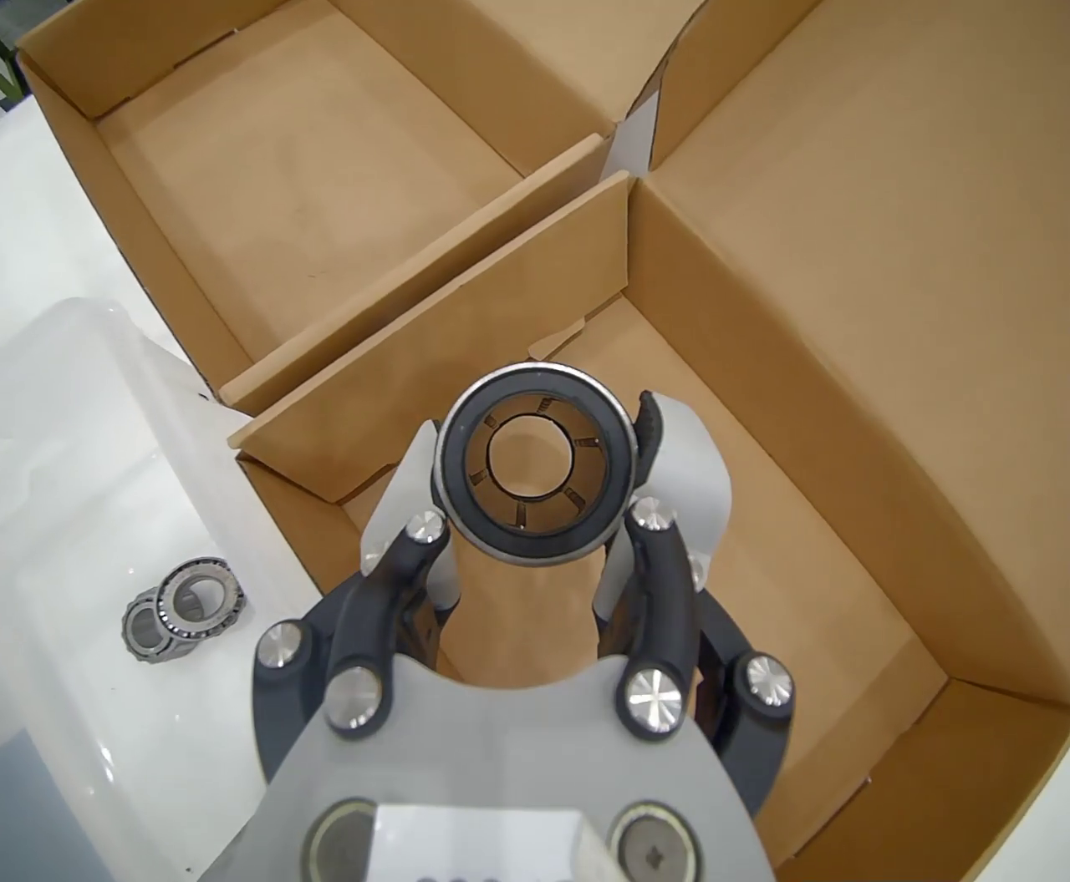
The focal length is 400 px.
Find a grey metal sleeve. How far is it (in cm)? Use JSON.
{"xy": [456, 463], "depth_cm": 10.6}
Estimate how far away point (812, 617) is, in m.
0.199
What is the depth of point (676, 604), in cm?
7.0
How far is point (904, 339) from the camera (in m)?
0.140
